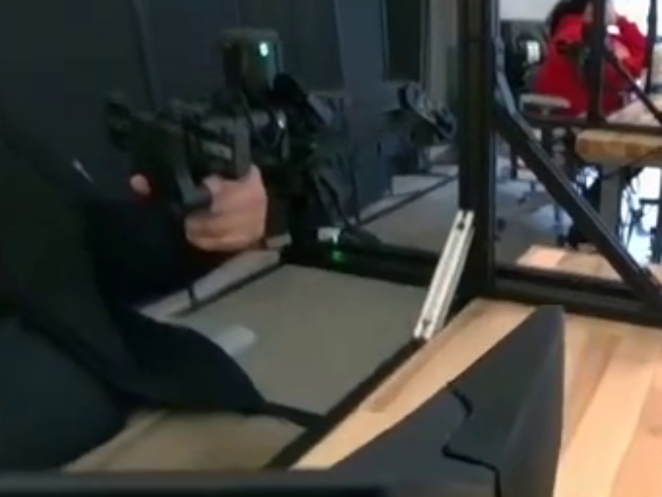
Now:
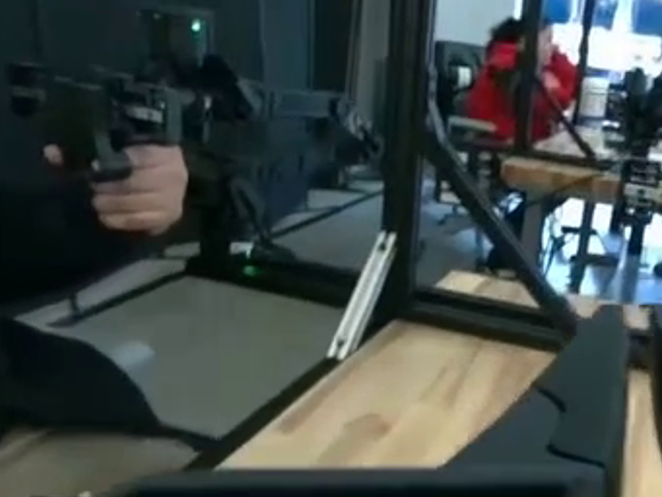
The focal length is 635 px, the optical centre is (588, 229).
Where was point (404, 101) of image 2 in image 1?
[473, 77]
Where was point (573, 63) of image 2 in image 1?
[643, 31]
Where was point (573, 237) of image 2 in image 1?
[652, 209]
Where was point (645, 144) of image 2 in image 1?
out of view
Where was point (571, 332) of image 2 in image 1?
[656, 305]
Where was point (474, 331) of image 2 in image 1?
[557, 305]
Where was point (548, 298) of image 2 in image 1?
[631, 270]
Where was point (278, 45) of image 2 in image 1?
[354, 39]
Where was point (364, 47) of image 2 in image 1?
[434, 34]
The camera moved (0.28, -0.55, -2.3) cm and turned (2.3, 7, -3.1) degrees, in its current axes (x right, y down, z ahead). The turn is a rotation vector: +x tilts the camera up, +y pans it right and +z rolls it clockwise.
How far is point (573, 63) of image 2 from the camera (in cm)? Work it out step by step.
Match in image 1: (643, 31)
Lens distortion: small
With the camera's turn undone = (643, 31) rotated by (-2.3, -7, 3.1) degrees = (575, 61)
Shift in x = 575 - 573 = 2 px, too small to triangulate
Depth by eye: about 257.3 cm
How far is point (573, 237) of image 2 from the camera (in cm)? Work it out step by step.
Match in image 1: (652, 209)
Lens distortion: small
With the camera's turn undone = (652, 209) rotated by (-2.3, -7, 3.1) degrees = (575, 236)
Shift in x = 575 - 573 = 2 px, too small to triangulate
Depth by eye: about 303.2 cm
